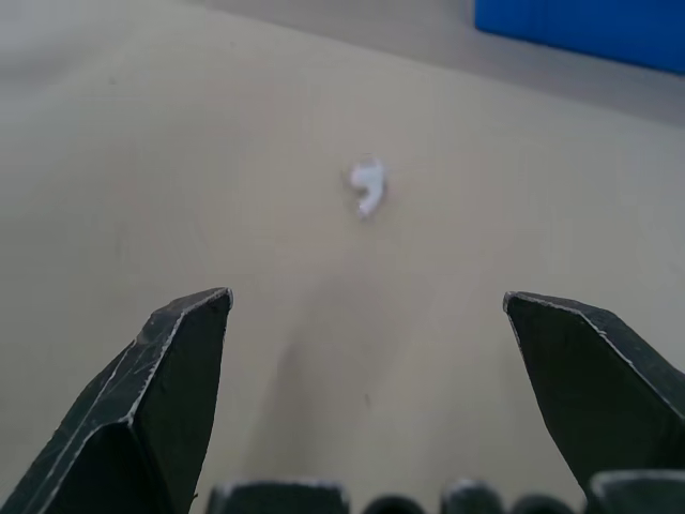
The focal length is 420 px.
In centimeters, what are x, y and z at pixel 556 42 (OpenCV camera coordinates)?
(15.9, -16.2, 31.0)

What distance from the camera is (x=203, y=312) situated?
84mm

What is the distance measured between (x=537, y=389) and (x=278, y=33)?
0.878ft

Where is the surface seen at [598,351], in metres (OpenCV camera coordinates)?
(0.043, 0.016, 0.069)

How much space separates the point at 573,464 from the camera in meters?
0.08

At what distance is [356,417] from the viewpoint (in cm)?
13.5

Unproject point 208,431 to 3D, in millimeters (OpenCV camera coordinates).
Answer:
(-27, 34, 81)

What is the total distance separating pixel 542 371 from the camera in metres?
0.09

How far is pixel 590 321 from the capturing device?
72mm

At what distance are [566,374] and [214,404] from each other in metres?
0.07

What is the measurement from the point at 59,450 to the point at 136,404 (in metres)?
0.01

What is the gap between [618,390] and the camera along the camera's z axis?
6.5 cm

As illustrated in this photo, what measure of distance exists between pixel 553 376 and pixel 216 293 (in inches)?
2.86

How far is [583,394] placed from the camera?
0.240 feet

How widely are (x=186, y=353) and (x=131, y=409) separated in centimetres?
1.6

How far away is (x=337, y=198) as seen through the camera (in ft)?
0.64

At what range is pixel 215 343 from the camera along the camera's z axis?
9.0cm
